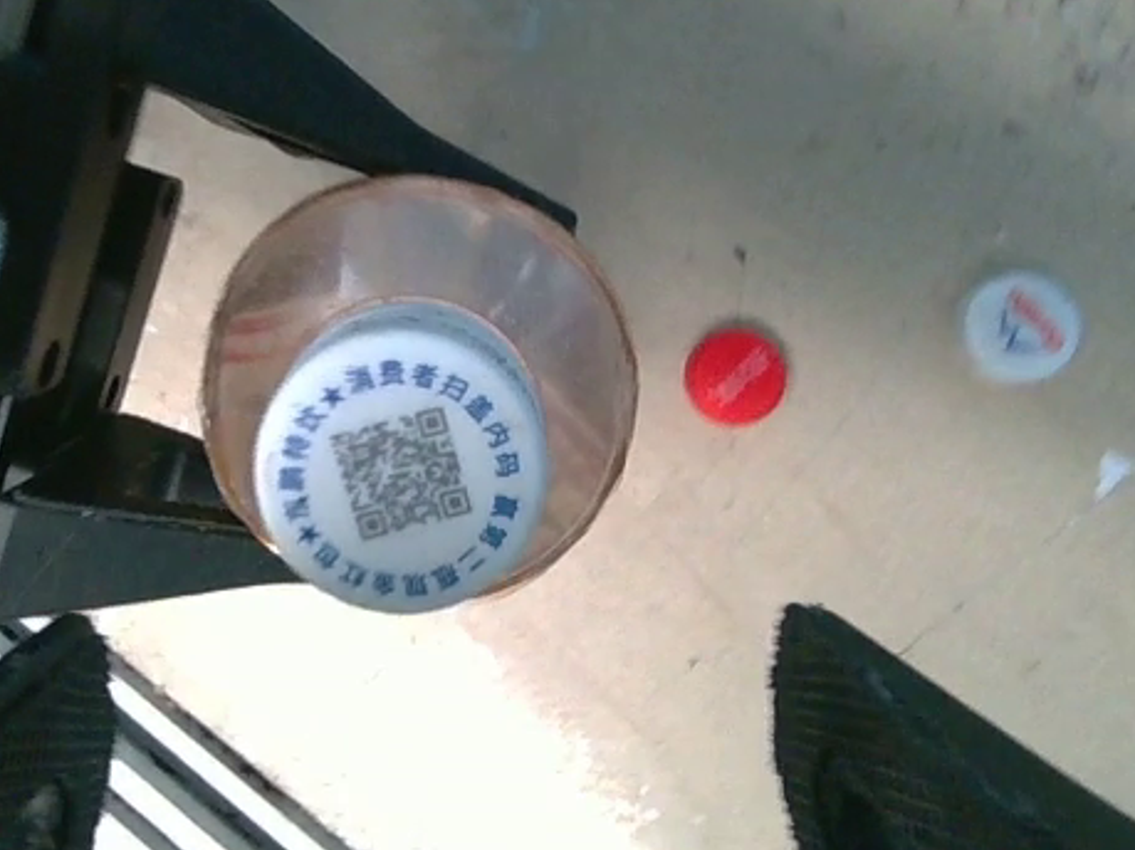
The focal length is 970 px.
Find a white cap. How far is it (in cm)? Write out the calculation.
Position in the image: (404, 450)
Edge pixels: (401, 305), (401, 611)
Size in the image = 611 - 305 = 306 px
Physical size: about 3.0 cm
Distance from the camera = focal length * physical size / size in the image = 970 * 3.0 / 306 = 9.5 cm
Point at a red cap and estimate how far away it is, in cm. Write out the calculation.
Position in the image: (738, 374)
Edge pixels: (686, 375), (787, 375)
Size in the image = 787 - 686 = 101 px
Physical size: about 3.0 cm
Distance from the camera = focal length * physical size / size in the image = 970 * 3.0 / 101 = 28.8 cm
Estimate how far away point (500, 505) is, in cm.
9.5
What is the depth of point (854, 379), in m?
0.300
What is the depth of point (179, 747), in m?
0.332
